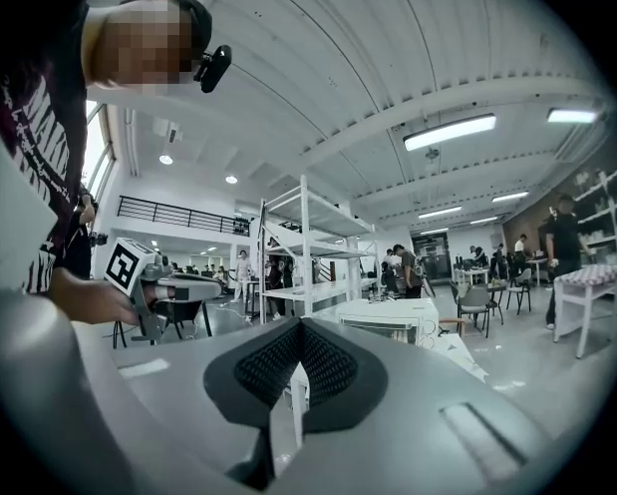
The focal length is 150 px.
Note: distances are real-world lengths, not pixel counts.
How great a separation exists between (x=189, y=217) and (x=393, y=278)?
751.5cm

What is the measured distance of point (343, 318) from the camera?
2.032ft

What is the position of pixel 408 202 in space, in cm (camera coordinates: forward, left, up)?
(372.2, -282.2, 127.4)

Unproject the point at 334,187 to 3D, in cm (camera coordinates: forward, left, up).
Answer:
(279.5, -50.8, 117.7)

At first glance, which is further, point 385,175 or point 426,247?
point 426,247

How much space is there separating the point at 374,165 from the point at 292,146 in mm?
1442

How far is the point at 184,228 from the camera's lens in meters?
5.159

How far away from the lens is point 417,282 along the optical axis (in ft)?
7.794

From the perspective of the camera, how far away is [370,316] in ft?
1.813

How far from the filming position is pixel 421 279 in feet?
7.745

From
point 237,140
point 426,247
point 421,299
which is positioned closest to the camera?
point 421,299

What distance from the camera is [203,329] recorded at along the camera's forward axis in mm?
1965

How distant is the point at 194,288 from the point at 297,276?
492.3cm

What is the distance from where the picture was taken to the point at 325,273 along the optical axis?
20.031 ft

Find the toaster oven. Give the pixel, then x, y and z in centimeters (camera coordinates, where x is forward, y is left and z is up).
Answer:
[387, 322], at (50.9, -30.4, -29.0)

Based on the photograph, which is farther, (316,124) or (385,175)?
(385,175)

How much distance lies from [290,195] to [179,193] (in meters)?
6.563

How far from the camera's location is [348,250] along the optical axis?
5.406 ft
